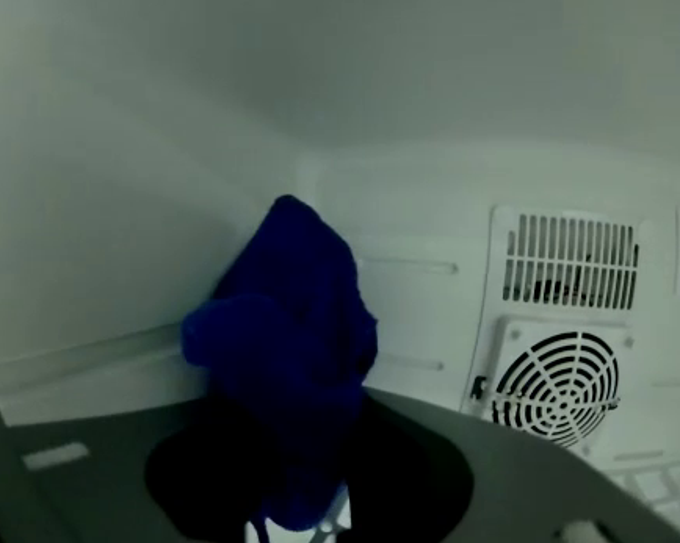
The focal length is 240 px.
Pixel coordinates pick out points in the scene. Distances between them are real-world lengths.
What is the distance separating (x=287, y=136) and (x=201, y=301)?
3.95 inches

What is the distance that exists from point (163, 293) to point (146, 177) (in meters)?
0.044

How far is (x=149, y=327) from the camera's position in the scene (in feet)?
0.234

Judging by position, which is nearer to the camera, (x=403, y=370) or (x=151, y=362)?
(x=151, y=362)

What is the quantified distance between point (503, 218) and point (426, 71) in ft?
0.270

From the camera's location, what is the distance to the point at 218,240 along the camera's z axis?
3.89 inches

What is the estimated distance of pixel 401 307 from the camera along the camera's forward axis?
0.136 m

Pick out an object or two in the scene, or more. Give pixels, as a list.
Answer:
- round fan grille [558, 388]
- dark blue cloth [282, 329]

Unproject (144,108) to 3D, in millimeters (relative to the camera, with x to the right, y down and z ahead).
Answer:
(-65, -56, 55)

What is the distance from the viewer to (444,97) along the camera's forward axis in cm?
8.7

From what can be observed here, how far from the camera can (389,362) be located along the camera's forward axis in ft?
0.462

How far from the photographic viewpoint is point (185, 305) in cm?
8.6

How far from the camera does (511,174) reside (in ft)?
0.353

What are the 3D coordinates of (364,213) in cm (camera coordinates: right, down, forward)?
(1.5, -3.4, 13.7)

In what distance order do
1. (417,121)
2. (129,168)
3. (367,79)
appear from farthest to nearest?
1. (417,121)
2. (367,79)
3. (129,168)

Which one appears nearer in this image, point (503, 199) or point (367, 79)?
point (367, 79)

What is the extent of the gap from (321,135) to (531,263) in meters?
0.135

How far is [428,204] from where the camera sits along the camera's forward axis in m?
0.125
